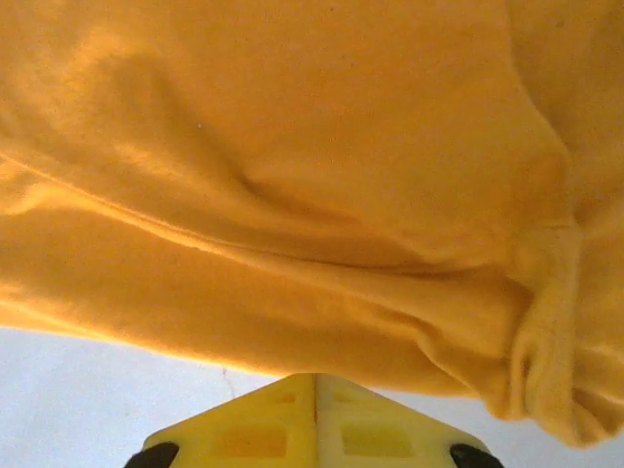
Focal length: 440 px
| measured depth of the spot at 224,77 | 130 mm |
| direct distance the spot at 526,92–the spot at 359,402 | 92 mm |
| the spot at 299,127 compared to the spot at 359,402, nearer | The spot at 359,402 |
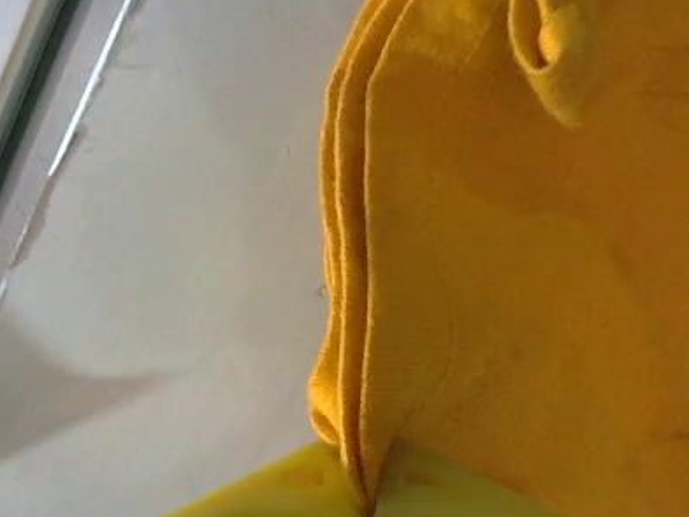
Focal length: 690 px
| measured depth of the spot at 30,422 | 131 mm |
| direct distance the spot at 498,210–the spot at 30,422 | 94 mm |
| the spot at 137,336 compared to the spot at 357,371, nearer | The spot at 357,371 |
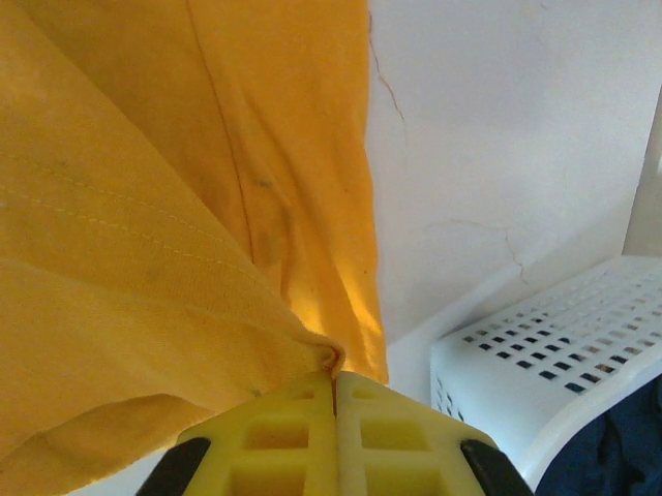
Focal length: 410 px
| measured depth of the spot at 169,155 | 153 mm |
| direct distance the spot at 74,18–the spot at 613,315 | 287 mm |
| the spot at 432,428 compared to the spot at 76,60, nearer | The spot at 432,428 |
